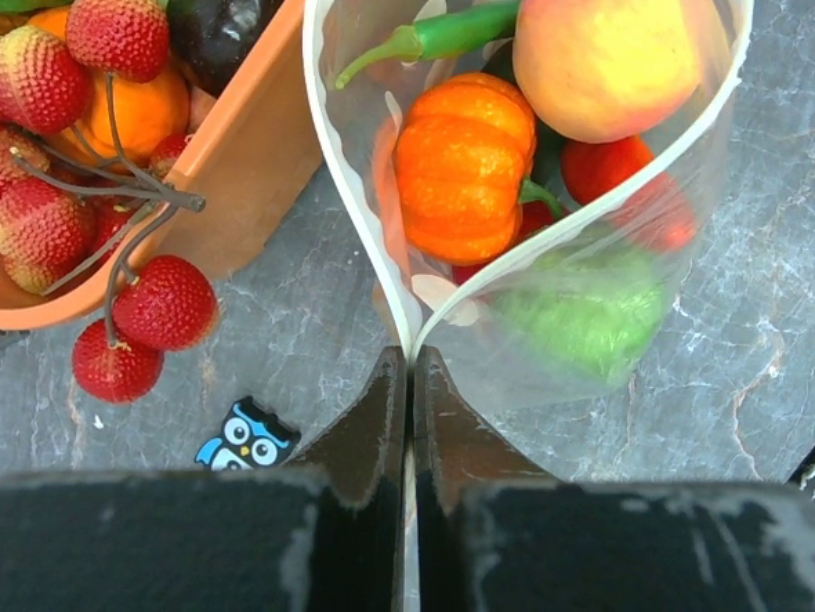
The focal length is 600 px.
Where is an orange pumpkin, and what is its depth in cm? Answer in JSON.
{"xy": [464, 145], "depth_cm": 23.3}
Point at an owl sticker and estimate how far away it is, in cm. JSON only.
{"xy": [253, 445], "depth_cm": 38.9}
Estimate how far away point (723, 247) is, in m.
0.351
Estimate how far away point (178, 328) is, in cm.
23.7
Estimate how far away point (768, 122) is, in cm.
34.6
